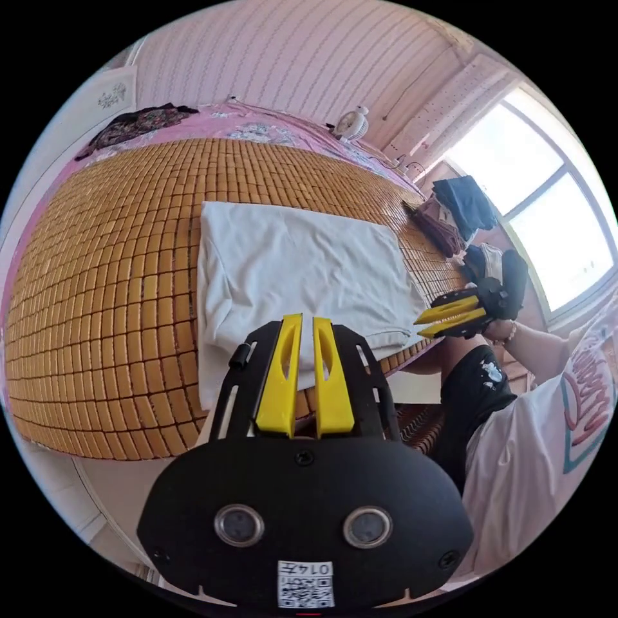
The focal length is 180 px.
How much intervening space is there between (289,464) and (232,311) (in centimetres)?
23.6

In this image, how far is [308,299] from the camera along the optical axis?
1.018 ft

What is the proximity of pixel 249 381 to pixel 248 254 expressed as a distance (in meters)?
0.266

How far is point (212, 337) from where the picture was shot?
8.73 inches

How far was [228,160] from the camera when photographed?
387 millimetres

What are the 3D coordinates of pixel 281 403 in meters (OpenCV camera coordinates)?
(-0.011, 0.035, 0.067)

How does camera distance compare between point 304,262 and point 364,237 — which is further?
point 364,237

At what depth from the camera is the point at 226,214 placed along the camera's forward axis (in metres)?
0.298

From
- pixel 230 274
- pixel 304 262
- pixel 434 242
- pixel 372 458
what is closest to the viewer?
pixel 372 458

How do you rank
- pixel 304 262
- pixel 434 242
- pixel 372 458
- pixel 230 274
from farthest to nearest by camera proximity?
pixel 434 242 > pixel 304 262 > pixel 230 274 > pixel 372 458

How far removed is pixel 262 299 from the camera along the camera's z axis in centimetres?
27.5

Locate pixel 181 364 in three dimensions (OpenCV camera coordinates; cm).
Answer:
(-16.8, 6.4, 19.6)

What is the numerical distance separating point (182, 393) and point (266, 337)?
0.602 ft

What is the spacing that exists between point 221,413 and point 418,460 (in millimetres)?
75

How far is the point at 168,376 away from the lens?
0.602ft

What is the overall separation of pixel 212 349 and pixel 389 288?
38.8cm

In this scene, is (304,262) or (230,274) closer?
(230,274)

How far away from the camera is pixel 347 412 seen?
0.064 meters

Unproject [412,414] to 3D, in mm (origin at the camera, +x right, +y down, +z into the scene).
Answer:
(313, 302, 453)

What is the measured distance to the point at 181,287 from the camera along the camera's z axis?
0.758 ft

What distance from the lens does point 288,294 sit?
11.72 inches

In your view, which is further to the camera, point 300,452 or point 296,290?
point 296,290

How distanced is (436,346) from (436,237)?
0.498m
